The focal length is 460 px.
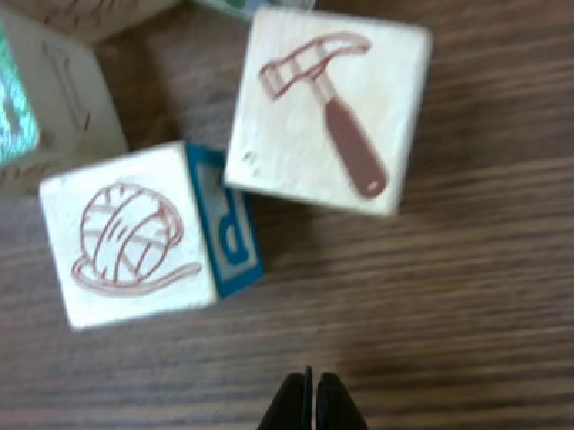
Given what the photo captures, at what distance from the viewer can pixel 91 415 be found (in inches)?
4.81

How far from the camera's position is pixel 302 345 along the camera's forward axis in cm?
10.9

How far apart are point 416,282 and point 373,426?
3.6 centimetres

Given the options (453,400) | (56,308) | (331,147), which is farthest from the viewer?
(56,308)

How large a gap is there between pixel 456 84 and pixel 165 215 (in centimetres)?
6.6

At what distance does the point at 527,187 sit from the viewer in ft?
0.32

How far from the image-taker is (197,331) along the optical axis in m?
0.12

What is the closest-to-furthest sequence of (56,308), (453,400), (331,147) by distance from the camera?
(331,147)
(453,400)
(56,308)

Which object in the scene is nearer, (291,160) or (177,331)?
(291,160)

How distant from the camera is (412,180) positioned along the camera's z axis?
0.333 feet

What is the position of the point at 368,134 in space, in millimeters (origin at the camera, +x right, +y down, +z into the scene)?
(13, -13, 74)

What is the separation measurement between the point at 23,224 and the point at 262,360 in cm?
7.2

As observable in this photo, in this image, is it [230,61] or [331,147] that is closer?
[331,147]

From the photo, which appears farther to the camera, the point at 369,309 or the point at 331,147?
the point at 369,309

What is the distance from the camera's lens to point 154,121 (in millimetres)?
115

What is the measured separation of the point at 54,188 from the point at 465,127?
0.273ft

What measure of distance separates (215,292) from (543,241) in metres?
0.07

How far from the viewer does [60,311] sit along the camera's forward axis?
0.12 meters

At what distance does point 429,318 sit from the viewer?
10.2 cm

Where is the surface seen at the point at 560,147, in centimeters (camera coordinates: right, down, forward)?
(5.8, -1.4, 9.4)

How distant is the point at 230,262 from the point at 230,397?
0.04 m

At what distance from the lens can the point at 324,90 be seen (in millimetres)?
75

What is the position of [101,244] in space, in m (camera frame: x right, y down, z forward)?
(-0.033, 0.005, 0.085)
